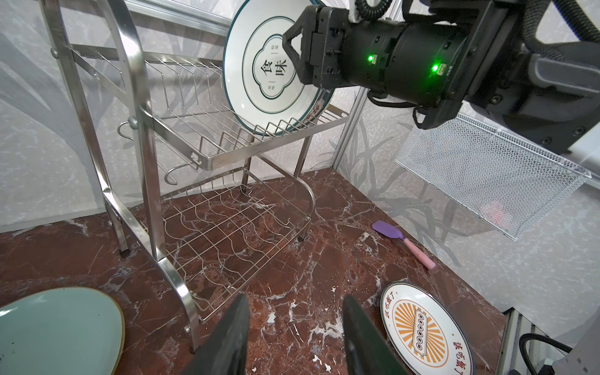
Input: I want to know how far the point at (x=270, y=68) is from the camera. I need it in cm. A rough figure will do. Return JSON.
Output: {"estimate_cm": 35}
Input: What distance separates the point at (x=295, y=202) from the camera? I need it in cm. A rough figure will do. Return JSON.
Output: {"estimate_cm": 69}
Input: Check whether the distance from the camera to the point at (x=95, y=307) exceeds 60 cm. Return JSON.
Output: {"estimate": false}
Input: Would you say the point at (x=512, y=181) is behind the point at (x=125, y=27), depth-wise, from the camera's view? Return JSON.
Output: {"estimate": true}
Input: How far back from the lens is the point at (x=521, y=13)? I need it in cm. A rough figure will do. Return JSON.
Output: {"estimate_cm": 14}
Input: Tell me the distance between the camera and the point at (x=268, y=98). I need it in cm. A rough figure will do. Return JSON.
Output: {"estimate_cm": 36}
